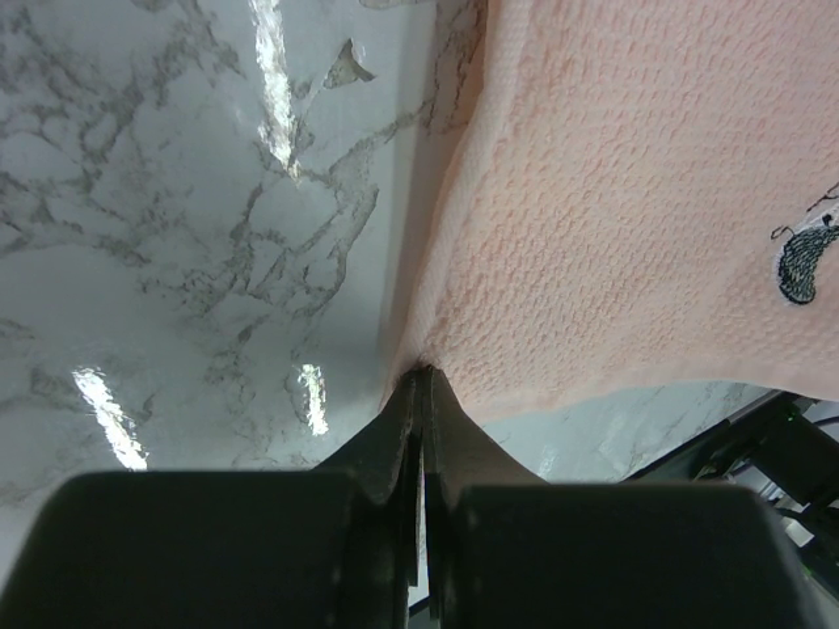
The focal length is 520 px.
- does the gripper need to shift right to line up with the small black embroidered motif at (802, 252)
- yes
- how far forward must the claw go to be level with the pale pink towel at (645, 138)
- 4.0 cm
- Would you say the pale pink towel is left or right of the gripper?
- right
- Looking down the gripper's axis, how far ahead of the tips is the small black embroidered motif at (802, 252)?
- 6.4 cm
